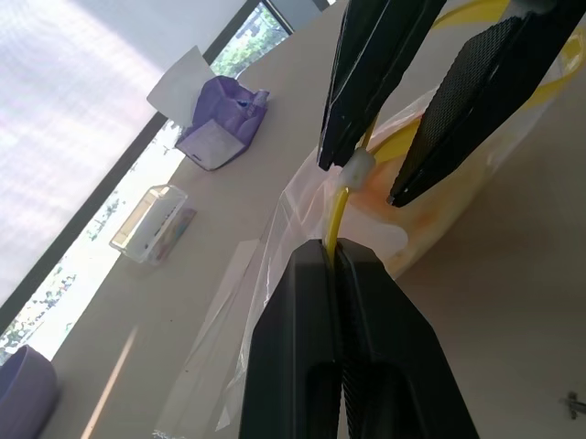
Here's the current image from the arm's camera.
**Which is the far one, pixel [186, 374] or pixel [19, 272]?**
Pixel [19, 272]

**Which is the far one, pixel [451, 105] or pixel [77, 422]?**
Pixel [77, 422]

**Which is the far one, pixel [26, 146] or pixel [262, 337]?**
Pixel [26, 146]

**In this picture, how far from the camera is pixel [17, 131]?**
Around 27.5 inches

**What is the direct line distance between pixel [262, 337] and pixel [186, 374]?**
Around 9.1 inches

